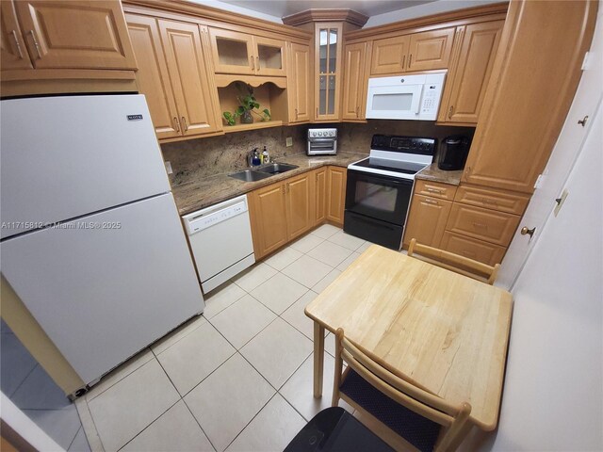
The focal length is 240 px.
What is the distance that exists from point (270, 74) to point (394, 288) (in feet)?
7.32

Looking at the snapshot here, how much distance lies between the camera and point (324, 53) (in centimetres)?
253

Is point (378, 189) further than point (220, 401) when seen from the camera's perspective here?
Yes

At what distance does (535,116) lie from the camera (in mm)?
1560

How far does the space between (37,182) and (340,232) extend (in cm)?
263

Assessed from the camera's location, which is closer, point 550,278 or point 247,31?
point 550,278

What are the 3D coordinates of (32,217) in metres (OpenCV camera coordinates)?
(-1.19, -0.04, 1.04)

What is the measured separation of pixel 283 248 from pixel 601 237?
2442 mm

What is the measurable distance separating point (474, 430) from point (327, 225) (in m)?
2.47

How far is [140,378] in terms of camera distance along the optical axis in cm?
149

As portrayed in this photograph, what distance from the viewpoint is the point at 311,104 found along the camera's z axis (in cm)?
275

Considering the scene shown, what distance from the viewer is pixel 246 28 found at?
1.99 metres

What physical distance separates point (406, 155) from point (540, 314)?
7.42 ft

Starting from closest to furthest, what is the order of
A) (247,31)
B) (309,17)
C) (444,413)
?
(444,413) < (247,31) < (309,17)

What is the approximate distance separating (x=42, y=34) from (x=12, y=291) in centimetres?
112

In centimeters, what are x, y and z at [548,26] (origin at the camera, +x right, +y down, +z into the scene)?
(145, -117, 138)

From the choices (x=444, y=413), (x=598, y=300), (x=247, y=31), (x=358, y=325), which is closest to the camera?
(x=598, y=300)

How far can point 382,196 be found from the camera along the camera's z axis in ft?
8.14

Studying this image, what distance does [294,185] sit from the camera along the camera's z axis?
2.49 m

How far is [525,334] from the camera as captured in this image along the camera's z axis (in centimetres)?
74

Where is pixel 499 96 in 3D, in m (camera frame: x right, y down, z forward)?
(1.37, -0.90, 1.64)

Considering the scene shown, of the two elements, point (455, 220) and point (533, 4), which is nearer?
point (533, 4)

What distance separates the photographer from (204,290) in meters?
2.00
